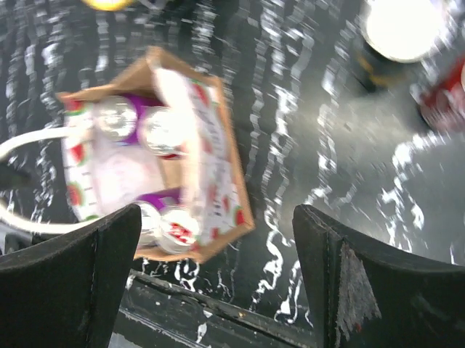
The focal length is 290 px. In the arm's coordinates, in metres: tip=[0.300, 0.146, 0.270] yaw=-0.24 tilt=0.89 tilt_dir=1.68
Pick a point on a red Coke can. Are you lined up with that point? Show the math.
Red Coke can: at (434, 101)
Spot straight below the gripper: (296, 179)
Error right in the image ≈ 0.147 m
Error up in the image ≈ 0.086 m
Image right, in the arm's axes = (cos(yaw), sin(yaw)) = (cos(-0.24), sin(-0.24)) = (0.971, -0.238)
Image up, in the arm's axes = (-sin(yaw), cos(yaw)) = (0.238, 0.971)
Move = error right × image right + error up × image up = 0.147 × (0.971, -0.238) + 0.086 × (0.238, 0.971) = (0.163, 0.049) m
New position = tip + move = (0.300, 0.146) + (0.163, 0.049) = (0.463, 0.195) m
Length of the move = √(0.163² + 0.049²) = 0.170 m
Lined up (within 0.02 m)? 0.170 ≥ 0.02, so no
